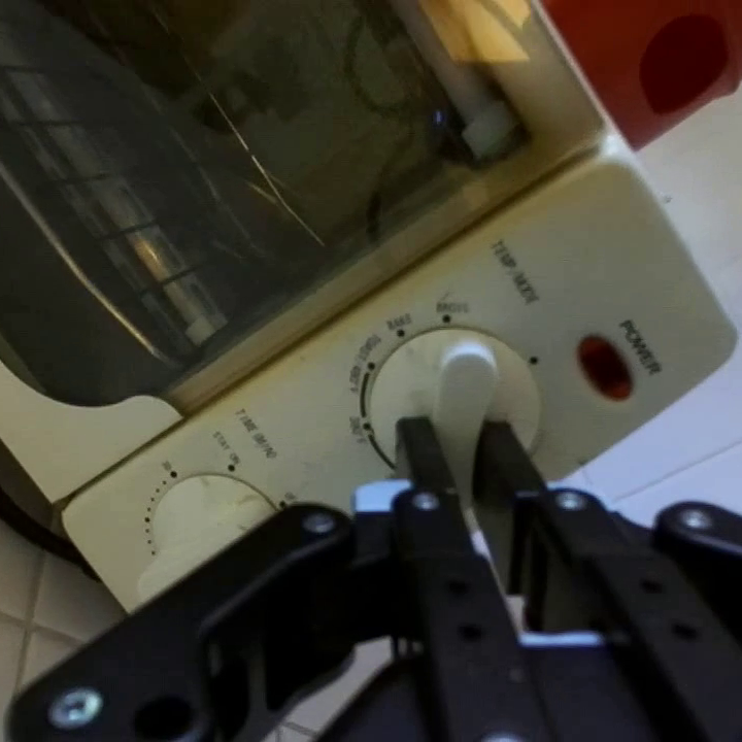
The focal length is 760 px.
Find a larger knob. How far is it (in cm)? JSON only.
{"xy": [456, 379], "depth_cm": 16.1}
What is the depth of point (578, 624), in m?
0.106
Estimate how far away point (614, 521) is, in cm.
12.2
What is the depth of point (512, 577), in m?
0.138
